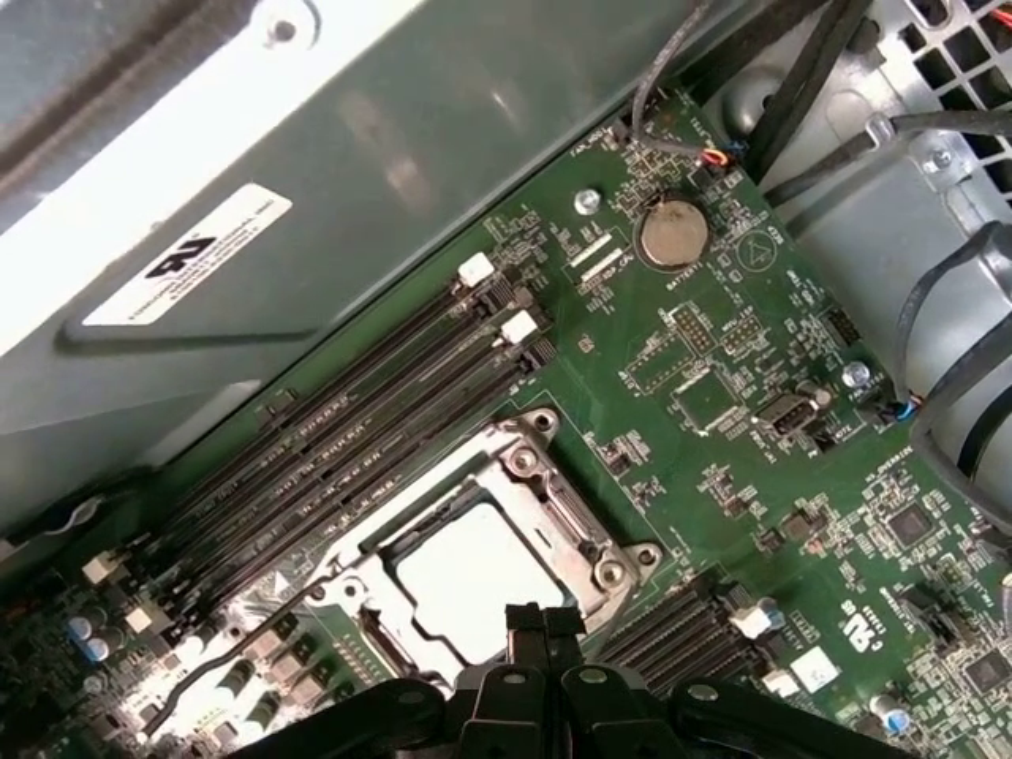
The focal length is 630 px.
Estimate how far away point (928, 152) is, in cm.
20.1
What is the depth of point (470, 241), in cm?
19.5
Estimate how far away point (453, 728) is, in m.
0.10
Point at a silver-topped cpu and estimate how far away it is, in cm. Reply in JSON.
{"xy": [475, 573], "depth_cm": 19.8}
